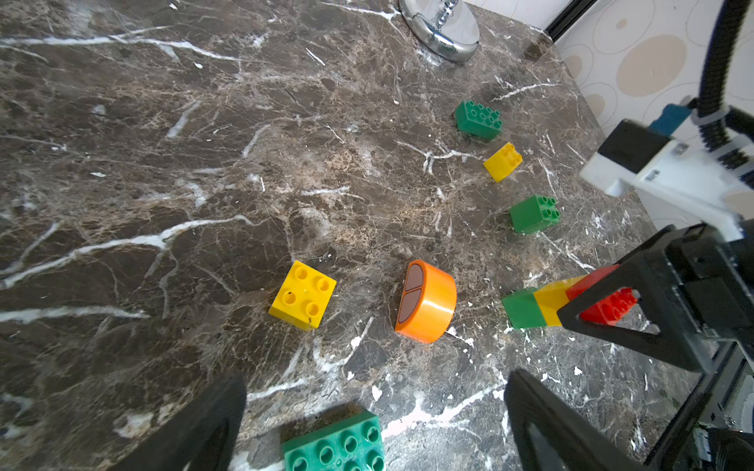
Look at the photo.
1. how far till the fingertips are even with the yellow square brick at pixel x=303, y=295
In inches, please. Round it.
About 3 inches along the axis.
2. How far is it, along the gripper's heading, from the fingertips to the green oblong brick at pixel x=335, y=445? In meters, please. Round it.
Approx. 0.03 meters.
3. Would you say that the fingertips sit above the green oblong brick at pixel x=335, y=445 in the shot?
Yes.
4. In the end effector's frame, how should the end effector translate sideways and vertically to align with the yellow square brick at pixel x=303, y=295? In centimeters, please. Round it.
You'd move 4 centimeters to the left and 2 centimeters down.
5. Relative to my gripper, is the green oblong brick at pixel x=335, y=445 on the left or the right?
Left.
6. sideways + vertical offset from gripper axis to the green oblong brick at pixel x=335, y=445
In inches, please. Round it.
To line the gripper up with the green oblong brick at pixel x=335, y=445 in its own frame, it should move 1 inch to the left and 4 inches down.
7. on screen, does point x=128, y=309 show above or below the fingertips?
In the photo, point x=128, y=309 is above the fingertips.
